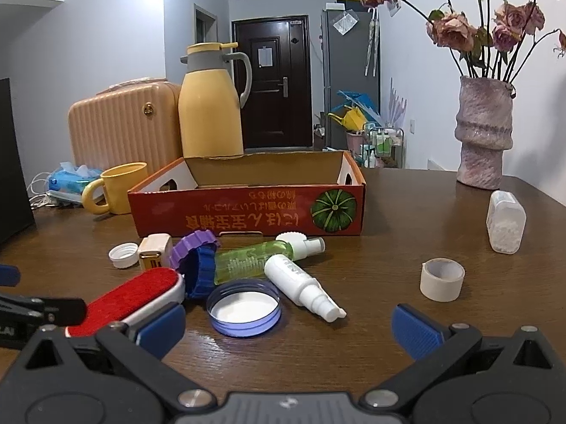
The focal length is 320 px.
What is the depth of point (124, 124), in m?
0.628
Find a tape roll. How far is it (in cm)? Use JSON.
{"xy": [432, 284], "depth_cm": 28.1}
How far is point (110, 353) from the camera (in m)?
0.068
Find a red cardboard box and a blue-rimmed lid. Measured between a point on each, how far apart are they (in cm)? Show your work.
Red cardboard box: pixel (271, 193), depth ≈ 39.7 cm
Blue-rimmed lid: pixel (242, 307), depth ≈ 28.9 cm
Offset across the image ≈ 12.0 cm
Depth offset = 39.7 − 28.9 = 10.8 cm
Total distance = √(offset across the image² + depth offset²) = √(12.0² + 10.8²) = 16.1 cm
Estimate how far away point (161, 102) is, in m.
0.609
